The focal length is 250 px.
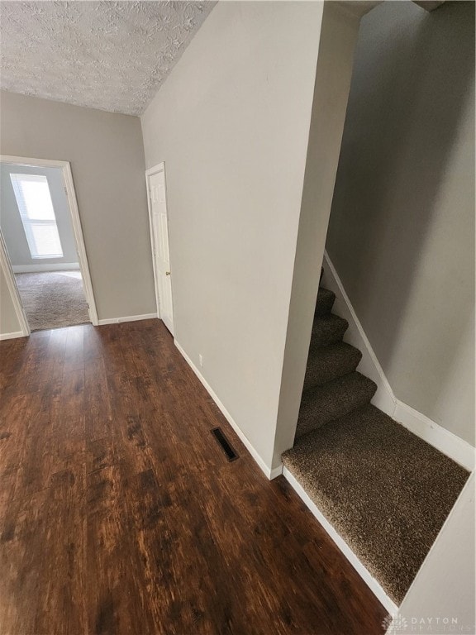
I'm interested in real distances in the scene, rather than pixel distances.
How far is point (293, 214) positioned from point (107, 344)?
2.93 metres

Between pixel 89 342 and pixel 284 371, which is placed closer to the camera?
pixel 284 371

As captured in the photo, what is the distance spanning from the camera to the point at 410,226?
1.63 meters

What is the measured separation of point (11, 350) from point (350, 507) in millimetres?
3703

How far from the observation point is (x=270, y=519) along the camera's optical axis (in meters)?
1.36

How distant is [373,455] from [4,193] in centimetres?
829

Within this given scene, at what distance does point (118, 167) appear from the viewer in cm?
314

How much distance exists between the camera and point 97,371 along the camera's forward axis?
2602 millimetres

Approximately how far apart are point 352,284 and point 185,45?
211 cm

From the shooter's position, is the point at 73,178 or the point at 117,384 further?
the point at 73,178

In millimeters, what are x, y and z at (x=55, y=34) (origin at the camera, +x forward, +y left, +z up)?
(1599, 1183, 1838)

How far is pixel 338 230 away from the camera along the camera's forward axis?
2.15 m

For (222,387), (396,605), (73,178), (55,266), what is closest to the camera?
(396,605)

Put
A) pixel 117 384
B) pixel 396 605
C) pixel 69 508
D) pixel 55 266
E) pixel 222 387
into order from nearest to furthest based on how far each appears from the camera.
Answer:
pixel 396 605, pixel 69 508, pixel 222 387, pixel 117 384, pixel 55 266

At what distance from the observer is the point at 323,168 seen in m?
0.99

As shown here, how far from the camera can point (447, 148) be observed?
1.41 m

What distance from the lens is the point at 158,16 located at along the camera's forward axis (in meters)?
1.43

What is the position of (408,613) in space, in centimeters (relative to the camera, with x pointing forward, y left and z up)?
(78, -54, -94)

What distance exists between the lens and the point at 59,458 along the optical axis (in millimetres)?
1677

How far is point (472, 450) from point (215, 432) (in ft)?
5.45

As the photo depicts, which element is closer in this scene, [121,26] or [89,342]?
[121,26]

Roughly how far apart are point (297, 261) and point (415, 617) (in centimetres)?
125

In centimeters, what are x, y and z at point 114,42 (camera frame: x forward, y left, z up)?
(166, 84, 186)
